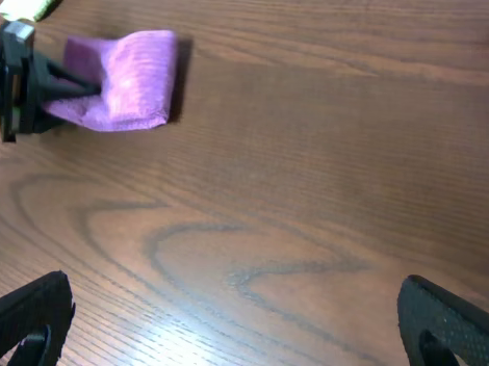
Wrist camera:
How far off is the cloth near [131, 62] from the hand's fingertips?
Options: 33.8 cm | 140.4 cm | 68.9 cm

33.8 cm

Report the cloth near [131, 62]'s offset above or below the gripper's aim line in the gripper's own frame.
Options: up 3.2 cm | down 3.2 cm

up 3.2 cm

